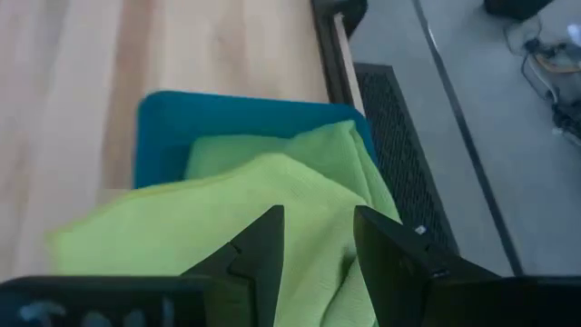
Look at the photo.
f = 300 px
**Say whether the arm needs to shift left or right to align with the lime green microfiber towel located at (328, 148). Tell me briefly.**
Easy: right.

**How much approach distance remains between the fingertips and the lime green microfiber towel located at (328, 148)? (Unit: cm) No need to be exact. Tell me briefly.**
15 centimetres ahead.

